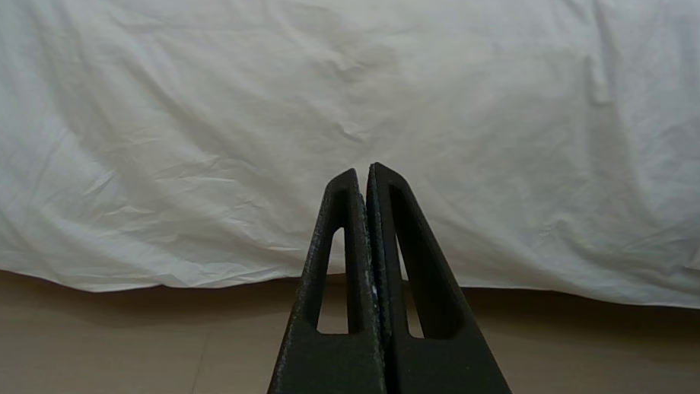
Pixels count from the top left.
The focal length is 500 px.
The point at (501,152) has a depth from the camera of 59 centimeters.
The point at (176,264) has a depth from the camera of 68 centimeters.
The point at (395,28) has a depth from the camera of 56 centimeters.
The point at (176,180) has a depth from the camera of 61 centimeters.
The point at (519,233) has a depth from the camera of 63 centimeters.
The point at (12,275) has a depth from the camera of 92 centimeters.
